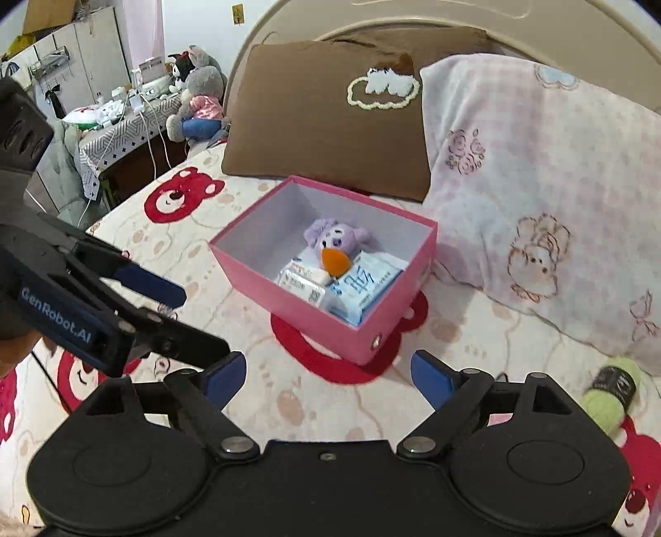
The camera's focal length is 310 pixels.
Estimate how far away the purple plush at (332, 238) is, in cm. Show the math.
Real size ~ 11.6 cm
Edges: (305, 239), (370, 237)
Apparent size = sqrt((370 - 305)**2 + (239 - 237)**2) = 65 px
Depth = focal length * real size / apparent size = 310 * 11.6 / 65 = 55.3 cm
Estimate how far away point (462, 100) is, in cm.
36.7
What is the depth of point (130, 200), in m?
0.765
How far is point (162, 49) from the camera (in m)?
1.207
